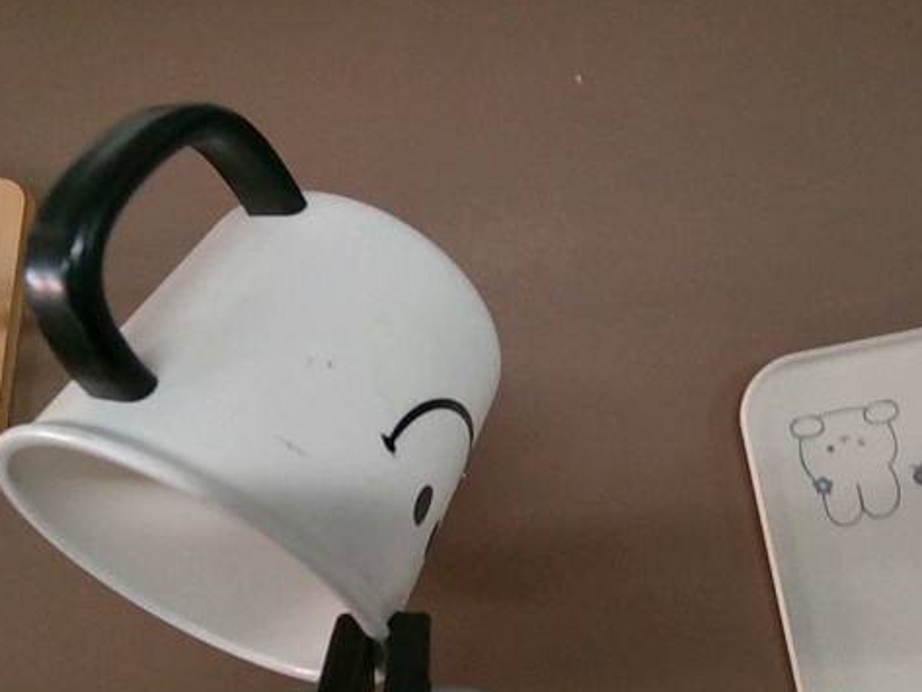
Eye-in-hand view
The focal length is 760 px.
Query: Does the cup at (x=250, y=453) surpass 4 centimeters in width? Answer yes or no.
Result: Yes.
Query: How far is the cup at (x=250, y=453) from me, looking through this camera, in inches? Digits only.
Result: 5.3
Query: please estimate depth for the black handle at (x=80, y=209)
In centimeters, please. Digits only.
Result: 11.5
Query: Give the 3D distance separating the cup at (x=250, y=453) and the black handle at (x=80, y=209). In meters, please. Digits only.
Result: 0.049
